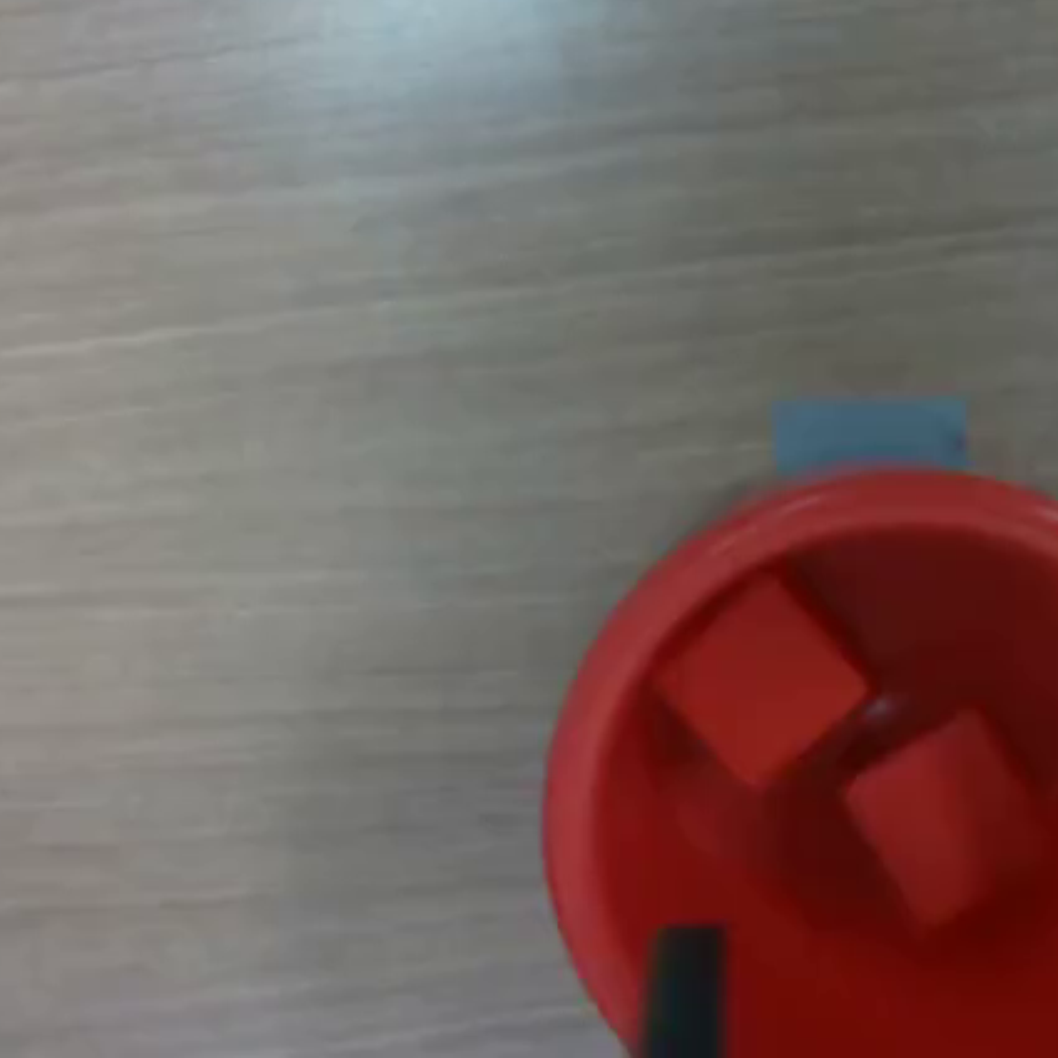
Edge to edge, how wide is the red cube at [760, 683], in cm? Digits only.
2.8
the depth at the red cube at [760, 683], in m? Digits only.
0.246
